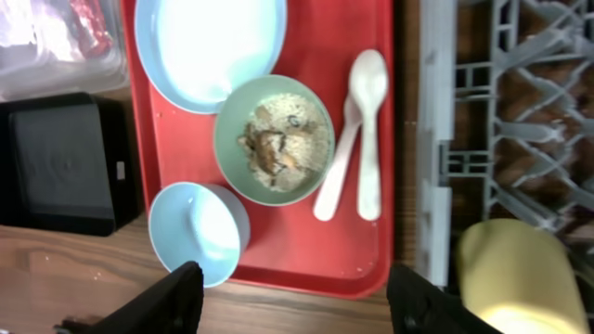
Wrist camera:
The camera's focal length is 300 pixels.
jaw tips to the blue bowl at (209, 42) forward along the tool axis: 28.6 cm
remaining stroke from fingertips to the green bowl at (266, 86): 22.1 cm
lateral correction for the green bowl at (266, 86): left
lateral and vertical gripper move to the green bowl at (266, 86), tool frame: left: 2.7 cm; up: 2.1 cm
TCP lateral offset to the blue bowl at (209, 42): left: 9.6 cm
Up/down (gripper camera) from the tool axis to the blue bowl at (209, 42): up
